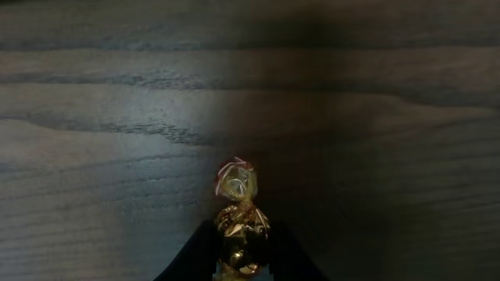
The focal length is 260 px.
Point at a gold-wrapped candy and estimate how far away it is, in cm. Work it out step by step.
Pixel: (242, 222)
Endpoints: (215, 219), (267, 218)
Apparent size = √((267 − 215)² + (219 − 218)²) = 52 px
True size ≈ 1.9 cm
Depth = focal length × true size ÷ apparent size = 260 × 1.9 ÷ 52 = 9.5 cm
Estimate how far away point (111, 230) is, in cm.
10.2
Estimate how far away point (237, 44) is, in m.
0.092
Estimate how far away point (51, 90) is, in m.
0.095
